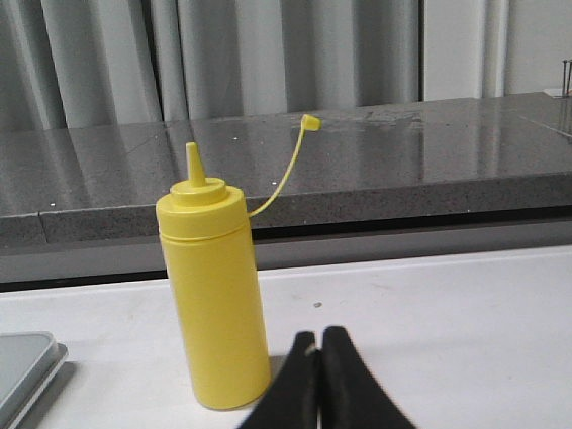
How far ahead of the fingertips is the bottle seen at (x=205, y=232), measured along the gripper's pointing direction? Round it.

21 centimetres

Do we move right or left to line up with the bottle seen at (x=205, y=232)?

Left

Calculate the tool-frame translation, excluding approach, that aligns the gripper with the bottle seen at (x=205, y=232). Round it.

8 centimetres left, then 4 centimetres down

